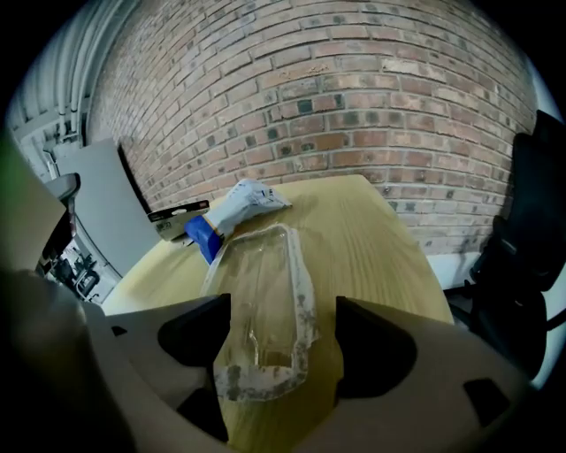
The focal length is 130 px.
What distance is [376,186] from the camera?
392 mm

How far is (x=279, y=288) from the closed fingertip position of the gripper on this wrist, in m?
0.028

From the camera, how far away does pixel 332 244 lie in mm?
168

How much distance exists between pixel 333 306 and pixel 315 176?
1.400 feet

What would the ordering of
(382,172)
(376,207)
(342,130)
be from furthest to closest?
(382,172) > (342,130) > (376,207)

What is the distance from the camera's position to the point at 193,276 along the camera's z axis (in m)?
0.177

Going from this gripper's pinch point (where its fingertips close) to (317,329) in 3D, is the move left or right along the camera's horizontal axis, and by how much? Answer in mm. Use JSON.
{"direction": "right", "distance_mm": 35}

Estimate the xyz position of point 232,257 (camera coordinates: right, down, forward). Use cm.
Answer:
(-7.6, 3.8, 18.9)

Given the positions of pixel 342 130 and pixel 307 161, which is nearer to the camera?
pixel 342 130

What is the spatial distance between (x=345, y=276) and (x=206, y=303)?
12.4 centimetres

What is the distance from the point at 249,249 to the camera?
0.193 meters

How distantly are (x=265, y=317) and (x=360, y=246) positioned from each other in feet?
0.440

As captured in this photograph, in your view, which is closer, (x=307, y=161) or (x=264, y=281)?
(x=264, y=281)

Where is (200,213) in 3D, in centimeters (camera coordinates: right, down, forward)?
(-18.4, -4.0, 26.7)

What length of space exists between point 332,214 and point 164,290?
12.47 inches

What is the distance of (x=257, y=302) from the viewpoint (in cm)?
12.6

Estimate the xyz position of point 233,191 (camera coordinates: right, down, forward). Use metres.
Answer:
(-0.098, -0.079, 0.249)

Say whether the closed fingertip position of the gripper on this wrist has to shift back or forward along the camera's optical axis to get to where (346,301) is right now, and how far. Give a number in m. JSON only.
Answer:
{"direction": "back", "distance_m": 0.033}

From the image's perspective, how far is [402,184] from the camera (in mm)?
355

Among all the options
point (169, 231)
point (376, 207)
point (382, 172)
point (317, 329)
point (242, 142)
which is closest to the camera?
point (317, 329)

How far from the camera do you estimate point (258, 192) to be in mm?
243

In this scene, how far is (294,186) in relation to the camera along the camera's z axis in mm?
420

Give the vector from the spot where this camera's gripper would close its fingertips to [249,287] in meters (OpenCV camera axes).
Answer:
(-0.031, 0.010, 0.036)

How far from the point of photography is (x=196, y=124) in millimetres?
403

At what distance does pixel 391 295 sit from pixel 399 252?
0.059 m

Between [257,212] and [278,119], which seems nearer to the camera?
[257,212]

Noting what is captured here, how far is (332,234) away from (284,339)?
5.57 inches
